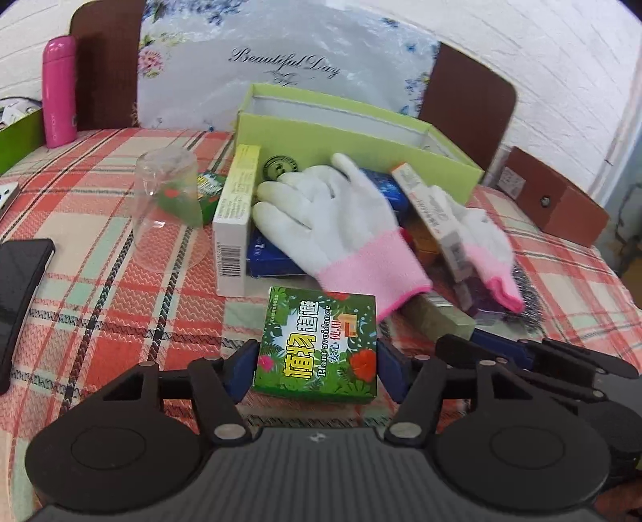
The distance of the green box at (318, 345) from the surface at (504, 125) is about 60.9 centimeters.
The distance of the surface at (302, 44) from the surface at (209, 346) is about 44.0 centimeters.
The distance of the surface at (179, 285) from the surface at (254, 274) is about 5.7 centimeters.
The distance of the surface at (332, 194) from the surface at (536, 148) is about 62.9 centimeters.
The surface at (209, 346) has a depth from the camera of 17.1 centimeters.
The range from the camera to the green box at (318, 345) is 14.0 centimeters.
